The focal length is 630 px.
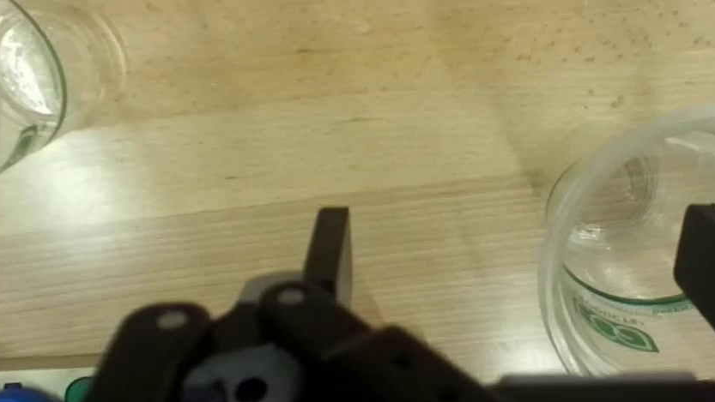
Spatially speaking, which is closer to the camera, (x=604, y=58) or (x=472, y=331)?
(x=604, y=58)

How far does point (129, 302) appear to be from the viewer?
0.30 metres

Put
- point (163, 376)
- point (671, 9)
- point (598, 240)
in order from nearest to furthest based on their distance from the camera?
point (163, 376) < point (671, 9) < point (598, 240)

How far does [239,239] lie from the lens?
0.28 m

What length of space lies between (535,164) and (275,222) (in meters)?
0.12

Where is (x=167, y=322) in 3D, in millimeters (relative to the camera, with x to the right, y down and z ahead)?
(-31, 20, 106)

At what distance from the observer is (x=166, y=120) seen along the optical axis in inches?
10.91

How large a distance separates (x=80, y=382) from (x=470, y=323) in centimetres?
17.5

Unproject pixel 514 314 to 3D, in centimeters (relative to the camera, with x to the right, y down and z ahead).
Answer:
(7.1, 5.1, 27.7)

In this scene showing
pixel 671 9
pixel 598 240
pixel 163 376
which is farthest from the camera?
pixel 598 240

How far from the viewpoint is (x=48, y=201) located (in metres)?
0.29

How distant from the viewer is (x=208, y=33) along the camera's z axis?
0.27 metres

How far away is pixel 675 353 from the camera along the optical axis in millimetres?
282

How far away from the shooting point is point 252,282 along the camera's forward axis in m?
0.28

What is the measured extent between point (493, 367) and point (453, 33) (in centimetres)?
15.0

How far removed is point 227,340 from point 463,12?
0.19 metres

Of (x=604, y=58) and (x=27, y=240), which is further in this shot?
(x=27, y=240)

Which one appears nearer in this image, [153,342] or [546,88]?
[153,342]

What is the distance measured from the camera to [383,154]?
269 millimetres

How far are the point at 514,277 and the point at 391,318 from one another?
0.06 metres

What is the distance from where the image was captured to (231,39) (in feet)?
0.88

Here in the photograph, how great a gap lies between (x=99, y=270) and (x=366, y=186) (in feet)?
0.41

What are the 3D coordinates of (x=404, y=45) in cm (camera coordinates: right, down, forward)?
(2.0, -6.4, 25.9)
